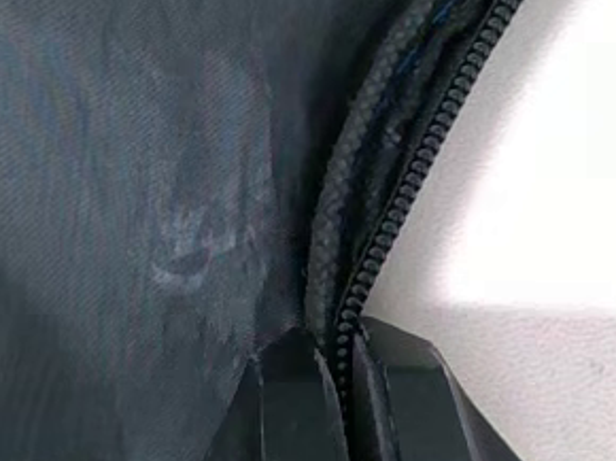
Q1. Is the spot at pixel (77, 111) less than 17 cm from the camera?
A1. yep

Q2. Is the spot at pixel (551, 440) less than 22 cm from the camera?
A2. yep

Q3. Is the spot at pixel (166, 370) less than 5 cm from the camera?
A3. nope

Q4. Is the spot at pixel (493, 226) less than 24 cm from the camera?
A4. yep

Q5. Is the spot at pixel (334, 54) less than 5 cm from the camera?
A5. nope

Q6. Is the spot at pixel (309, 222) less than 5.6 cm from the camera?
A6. nope

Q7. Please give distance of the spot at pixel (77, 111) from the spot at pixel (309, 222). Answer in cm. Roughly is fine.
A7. 3 cm

